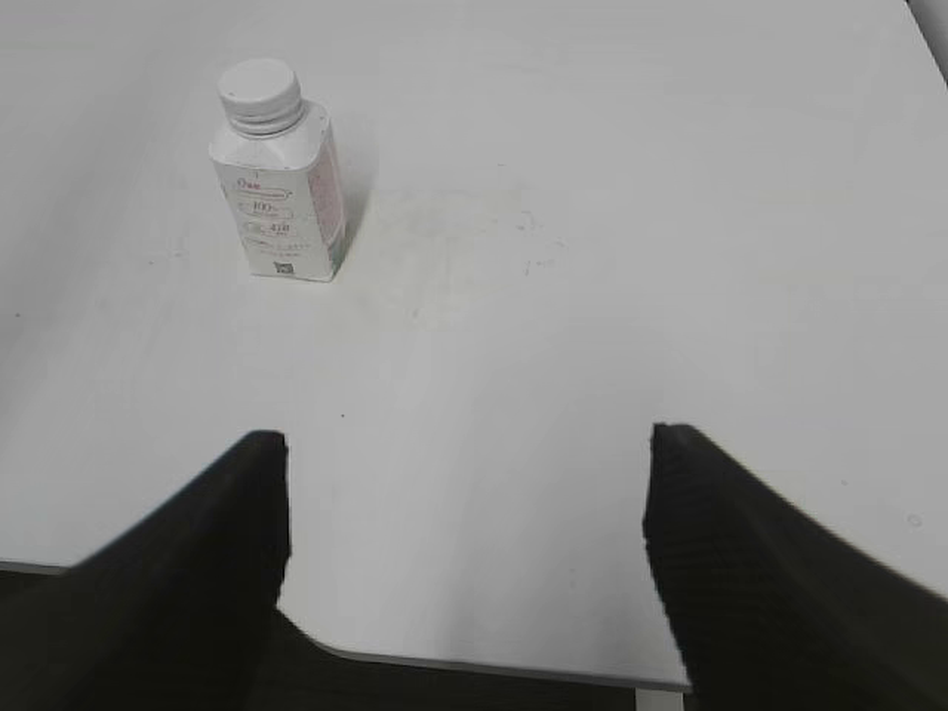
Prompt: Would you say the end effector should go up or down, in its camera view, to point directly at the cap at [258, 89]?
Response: up

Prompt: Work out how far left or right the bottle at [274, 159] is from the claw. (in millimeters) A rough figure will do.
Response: left by 95 millimeters

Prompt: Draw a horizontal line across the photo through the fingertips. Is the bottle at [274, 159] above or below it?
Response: above

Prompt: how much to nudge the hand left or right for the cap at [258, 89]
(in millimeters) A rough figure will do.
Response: left by 98 millimeters

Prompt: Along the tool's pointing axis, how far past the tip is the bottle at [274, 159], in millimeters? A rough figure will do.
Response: approx. 278 millimeters

